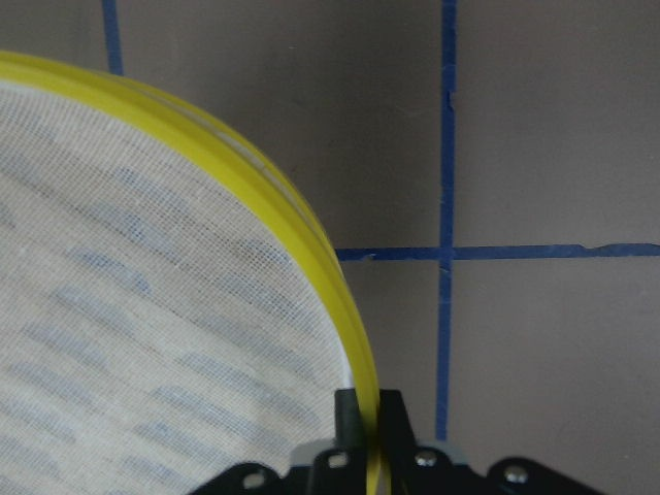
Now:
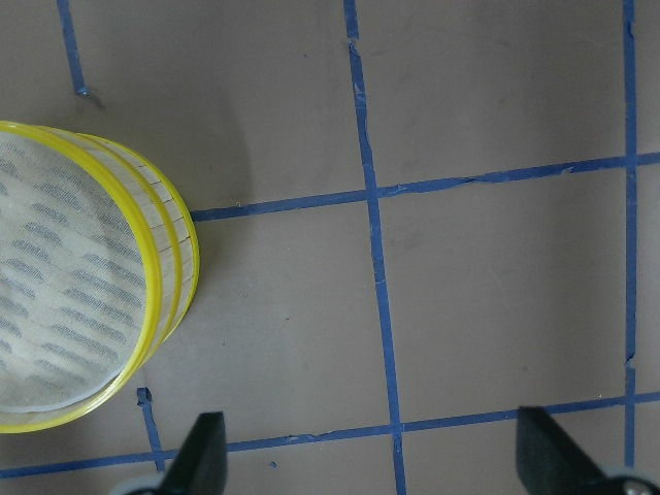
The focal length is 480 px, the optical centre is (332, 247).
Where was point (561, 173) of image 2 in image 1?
[362, 259]
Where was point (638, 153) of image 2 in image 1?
[455, 245]
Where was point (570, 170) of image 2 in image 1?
[373, 257]
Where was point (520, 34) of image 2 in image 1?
[317, 94]
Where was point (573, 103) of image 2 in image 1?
[379, 181]
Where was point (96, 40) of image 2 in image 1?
out of view
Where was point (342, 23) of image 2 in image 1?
[108, 61]
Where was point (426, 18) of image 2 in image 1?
[206, 64]
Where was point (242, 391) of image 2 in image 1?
out of view
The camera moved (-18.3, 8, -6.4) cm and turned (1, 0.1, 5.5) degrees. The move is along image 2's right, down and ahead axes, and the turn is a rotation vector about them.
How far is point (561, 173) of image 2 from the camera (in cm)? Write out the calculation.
In image 1: (362, 259)
Lens distortion: small
Without the rotation = (362, 259) rotated by (-1, -0.1, -5.5) degrees = (363, 264)
Parallax in x = 363 - 561 = -198 px
Pixels from centre = 363 - 332 = 31 px
Depth = (focal length * move right - pixels from centre * move ahead) / parallax = (480 * (-18.3) - 31 * (-6.4)) / (-198) = (-8784 - (-198.4)) / (-198) = -8585.6 / (-198) = 43.4 cm
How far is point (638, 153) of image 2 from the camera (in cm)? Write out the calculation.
In image 1: (455, 245)
Lens distortion: small
Without the rotation = (455, 245) rotated by (-1, -0.1, -5.5) degrees = (454, 242)
Parallax in x = 454 - 638 = -184 px
Pixels from centre = 454 - 332 = 122 px
Depth = (focal length * move right - pixels from centre * move ahead) / parallax = (480 * (-18.3) - 122 * (-6.4)) / (-184) = (-8784 - (-780.8)) / (-184) = -8003.2 / (-184) = 43.5 cm
